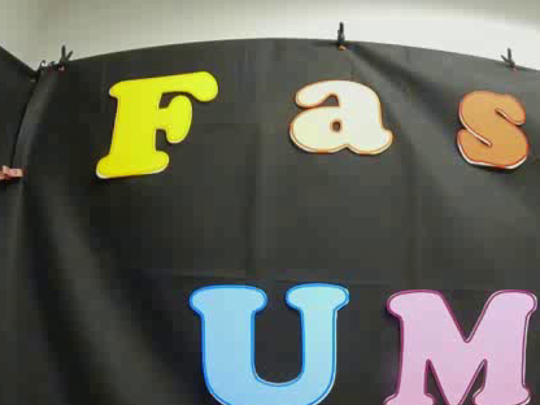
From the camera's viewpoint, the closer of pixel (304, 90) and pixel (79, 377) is pixel (79, 377).
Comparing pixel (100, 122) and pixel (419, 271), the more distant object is pixel (100, 122).
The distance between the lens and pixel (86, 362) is 77.4 centimetres.
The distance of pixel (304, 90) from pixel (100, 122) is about 50.6 centimetres.
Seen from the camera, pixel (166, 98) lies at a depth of 100.8 centimetres.
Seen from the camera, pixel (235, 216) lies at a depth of 88.3 centimetres.
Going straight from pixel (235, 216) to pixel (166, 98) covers 40.7 centimetres.
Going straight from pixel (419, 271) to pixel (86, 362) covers 75.6 centimetres.
